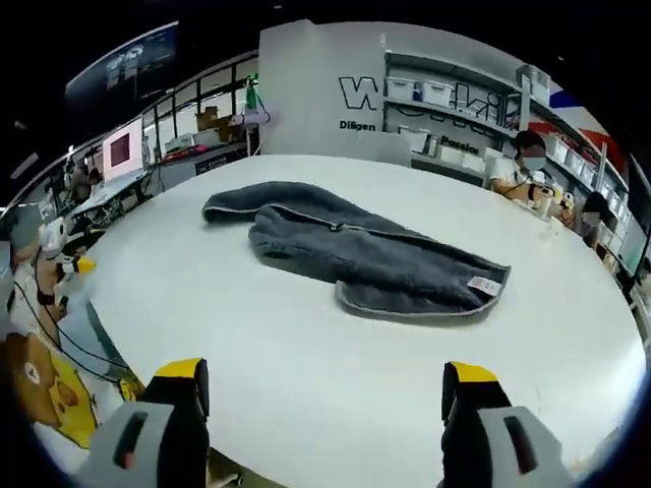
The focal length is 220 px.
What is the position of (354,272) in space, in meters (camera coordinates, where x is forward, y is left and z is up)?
(0.284, -0.037, -0.017)

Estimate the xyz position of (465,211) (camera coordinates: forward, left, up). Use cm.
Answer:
(55.1, -42.9, 15.0)

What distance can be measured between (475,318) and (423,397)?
0.145 m

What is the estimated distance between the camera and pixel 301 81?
6.888ft

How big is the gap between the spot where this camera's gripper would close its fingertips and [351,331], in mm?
110

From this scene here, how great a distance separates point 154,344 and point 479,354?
40.8 cm

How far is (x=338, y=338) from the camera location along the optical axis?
227 mm

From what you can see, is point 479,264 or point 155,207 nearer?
point 479,264

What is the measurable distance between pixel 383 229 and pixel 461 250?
15.1 centimetres

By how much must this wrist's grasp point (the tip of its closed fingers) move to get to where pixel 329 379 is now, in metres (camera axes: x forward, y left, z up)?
(0.058, 0.009, -0.061)

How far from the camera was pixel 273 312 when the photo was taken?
25.3 cm

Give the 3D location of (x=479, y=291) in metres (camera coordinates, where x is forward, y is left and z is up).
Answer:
(0.254, -0.224, -0.046)

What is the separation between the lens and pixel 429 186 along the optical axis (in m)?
0.736

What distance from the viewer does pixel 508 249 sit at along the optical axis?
15.42 inches

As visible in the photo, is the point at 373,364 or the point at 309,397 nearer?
the point at 309,397

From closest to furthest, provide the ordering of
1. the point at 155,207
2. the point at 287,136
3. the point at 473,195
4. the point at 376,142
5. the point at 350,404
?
the point at 350,404
the point at 155,207
the point at 473,195
the point at 376,142
the point at 287,136

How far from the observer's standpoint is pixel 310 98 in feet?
7.332

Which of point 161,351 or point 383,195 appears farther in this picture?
point 383,195

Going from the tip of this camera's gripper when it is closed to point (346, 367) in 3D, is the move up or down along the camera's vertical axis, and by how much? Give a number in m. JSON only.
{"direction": "down", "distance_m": 0.053}

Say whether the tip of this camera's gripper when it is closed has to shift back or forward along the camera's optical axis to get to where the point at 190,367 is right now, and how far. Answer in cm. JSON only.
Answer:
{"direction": "back", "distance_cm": 4.6}

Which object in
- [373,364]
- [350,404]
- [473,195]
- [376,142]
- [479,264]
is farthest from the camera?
[376,142]

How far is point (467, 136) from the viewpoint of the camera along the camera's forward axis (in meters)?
1.940

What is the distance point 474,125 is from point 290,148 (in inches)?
100.49

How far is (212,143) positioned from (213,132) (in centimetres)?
16.6

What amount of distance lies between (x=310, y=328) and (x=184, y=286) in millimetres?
212

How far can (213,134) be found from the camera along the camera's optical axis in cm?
224.0

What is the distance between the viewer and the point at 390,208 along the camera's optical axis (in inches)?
20.45
